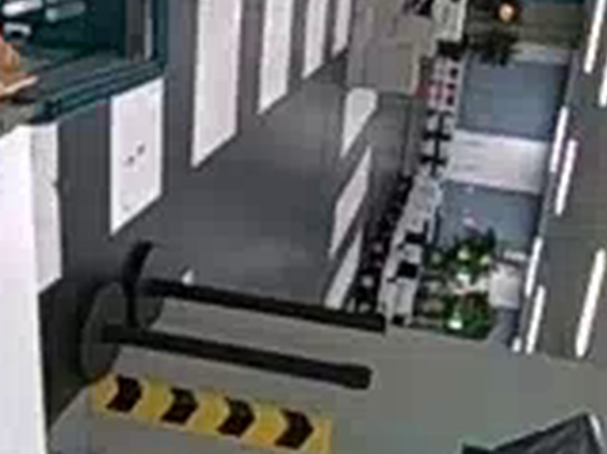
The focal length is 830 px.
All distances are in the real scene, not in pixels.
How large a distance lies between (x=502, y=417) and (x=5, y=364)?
2.311 meters

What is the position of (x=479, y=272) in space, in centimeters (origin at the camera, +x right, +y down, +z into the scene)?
(234.4, 60.8, 1103.6)

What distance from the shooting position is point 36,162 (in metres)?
2.134

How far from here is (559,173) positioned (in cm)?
1273.9

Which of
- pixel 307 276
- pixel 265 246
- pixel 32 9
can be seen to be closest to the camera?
pixel 32 9

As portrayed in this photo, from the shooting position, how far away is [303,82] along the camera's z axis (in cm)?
508.6

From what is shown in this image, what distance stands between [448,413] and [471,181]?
12298 mm

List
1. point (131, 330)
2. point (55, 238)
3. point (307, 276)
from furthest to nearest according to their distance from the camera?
point (307, 276), point (131, 330), point (55, 238)

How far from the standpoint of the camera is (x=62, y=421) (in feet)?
8.338

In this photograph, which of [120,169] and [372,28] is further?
[372,28]

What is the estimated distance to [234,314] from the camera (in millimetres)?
3341

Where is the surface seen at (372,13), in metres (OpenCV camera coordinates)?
(0.553, -1.721, 6.615)

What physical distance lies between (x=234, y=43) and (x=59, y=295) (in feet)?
5.261

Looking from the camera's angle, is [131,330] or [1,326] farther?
[131,330]

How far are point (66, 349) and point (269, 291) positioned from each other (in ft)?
8.810

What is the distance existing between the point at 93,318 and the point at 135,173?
512mm

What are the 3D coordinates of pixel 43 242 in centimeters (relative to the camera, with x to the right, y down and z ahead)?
(-69.5, 4.0, 223.1)

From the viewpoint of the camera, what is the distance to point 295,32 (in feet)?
15.223

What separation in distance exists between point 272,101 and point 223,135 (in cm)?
81.8

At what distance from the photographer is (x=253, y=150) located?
4.226 metres

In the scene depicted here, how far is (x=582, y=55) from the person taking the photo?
12783 mm

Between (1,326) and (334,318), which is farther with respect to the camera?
(334,318)

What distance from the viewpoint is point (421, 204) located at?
12.341m
